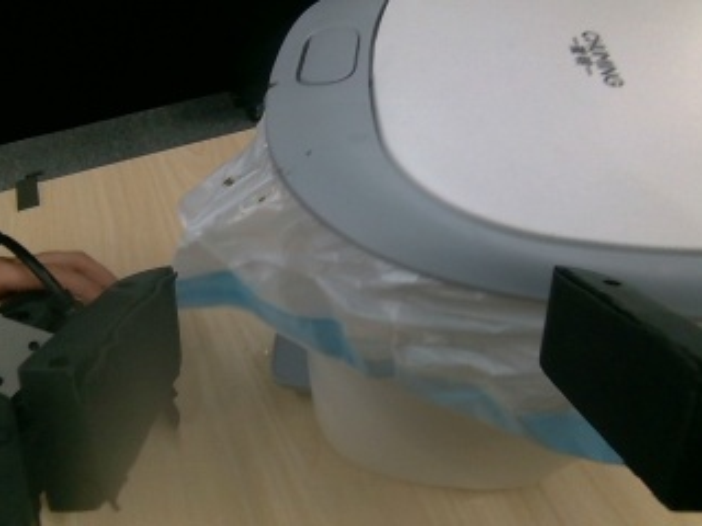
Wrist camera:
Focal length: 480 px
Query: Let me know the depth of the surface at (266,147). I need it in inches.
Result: about 6.1 in
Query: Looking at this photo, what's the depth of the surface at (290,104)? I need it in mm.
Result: about 159 mm
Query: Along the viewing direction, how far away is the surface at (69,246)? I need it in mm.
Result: about 426 mm
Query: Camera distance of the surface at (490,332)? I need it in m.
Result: about 0.131 m
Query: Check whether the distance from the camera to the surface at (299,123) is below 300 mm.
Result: yes
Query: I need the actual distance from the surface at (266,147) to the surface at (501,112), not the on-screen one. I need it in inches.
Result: about 3.0 in
